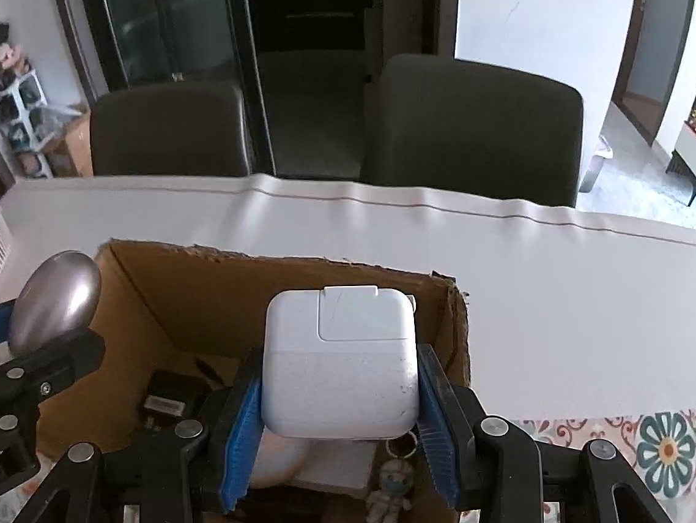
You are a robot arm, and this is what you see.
Of the small figurine keychain and the white power adapter, which has the smaller depth? The white power adapter
How far should the jaws open to grab the white power adapter? Roughly is fine. Approximately 0.04m
How far is the small figurine keychain seen at (390, 487) located from the white power adapter seen at (341, 364)? Roughly is fine. Approximately 0.18m
